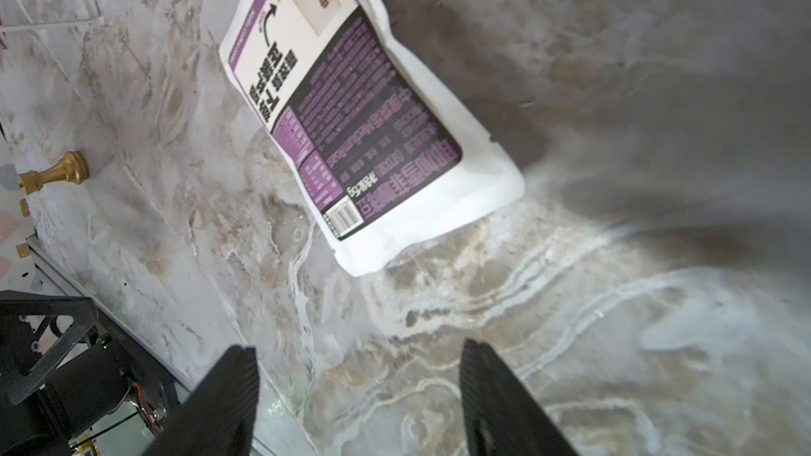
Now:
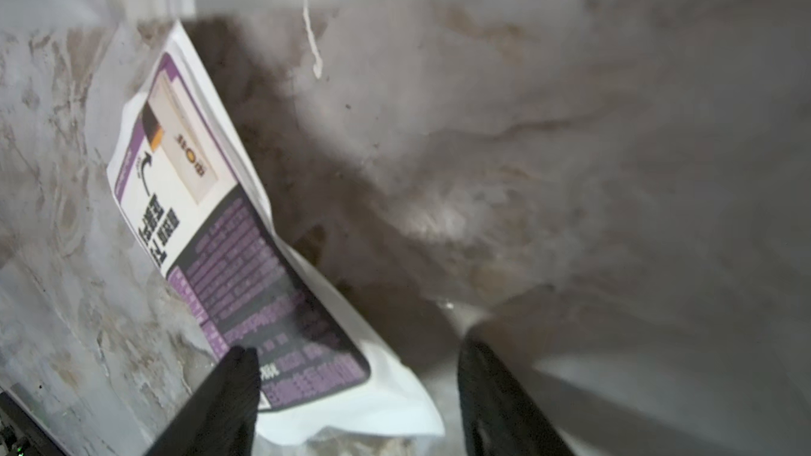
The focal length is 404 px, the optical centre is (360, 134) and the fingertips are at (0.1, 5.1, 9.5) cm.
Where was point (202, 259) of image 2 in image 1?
[315, 89]
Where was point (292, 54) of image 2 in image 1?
out of view
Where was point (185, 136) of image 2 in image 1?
out of view
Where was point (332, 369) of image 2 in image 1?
[429, 157]
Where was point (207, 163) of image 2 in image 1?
out of view
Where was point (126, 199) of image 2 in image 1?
[242, 61]
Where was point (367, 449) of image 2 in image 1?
[442, 262]
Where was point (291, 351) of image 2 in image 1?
[392, 152]
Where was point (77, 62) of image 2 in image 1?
out of view
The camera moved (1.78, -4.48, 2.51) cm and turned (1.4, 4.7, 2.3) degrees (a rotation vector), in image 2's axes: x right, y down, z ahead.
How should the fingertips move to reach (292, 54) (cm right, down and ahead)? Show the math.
In image 1: out of view, so can't triangulate
Depth: about 9.9 cm
Right of the camera: about -1.7 cm
Down from the camera: about -1.8 cm
Offset = (right, down, depth) - fingertips = (-1.7, -1.8, 9.9) - (0.1, 5.1, 9.5) = (-1.8, -6.9, 0.4) cm
Between the fingers? no
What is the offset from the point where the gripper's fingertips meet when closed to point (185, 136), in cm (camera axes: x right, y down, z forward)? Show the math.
In image 1: out of view, so can't triangulate
Depth: about 10.8 cm
Right of the camera = (x - centre x) * depth / focal length = (185 - 360) * 10.8 / 404 = -4.7 cm
Down from the camera = (y - centre y) * depth / focal length = (136 - 134) * 10.8 / 404 = 0.1 cm
Offset = (right, down, depth) - fingertips = (-4.7, 0.1, 10.8) - (0.1, 5.1, 9.5) = (-4.8, -5.0, 1.3) cm
Between the fingers? no
